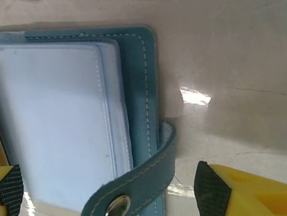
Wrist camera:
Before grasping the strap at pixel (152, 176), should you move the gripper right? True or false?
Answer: True.
